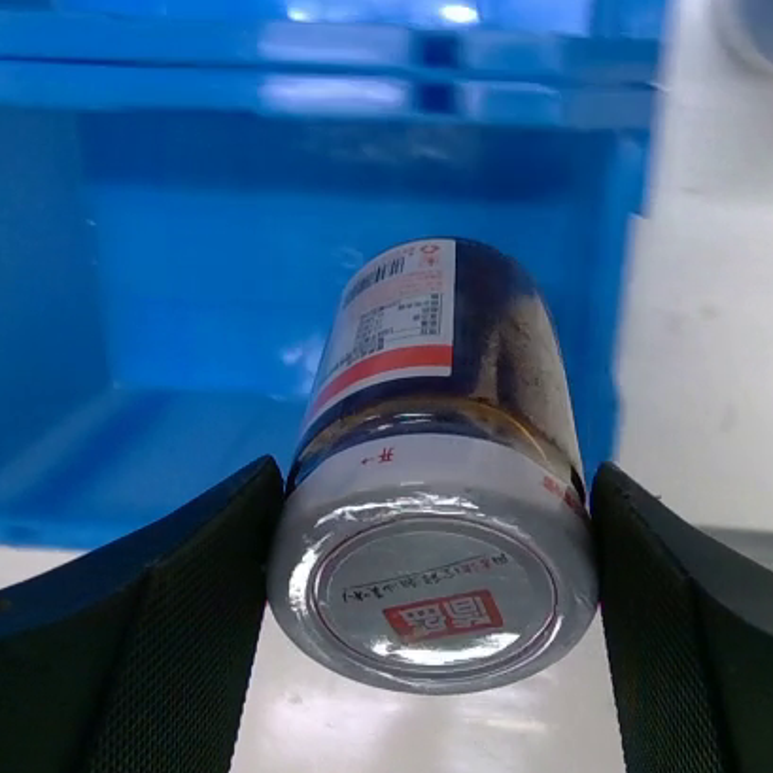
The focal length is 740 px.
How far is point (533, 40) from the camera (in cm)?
17.8
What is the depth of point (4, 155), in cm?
25.6
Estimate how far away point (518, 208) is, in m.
0.301
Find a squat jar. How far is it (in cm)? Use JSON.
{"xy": [431, 584], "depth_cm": 13.0}
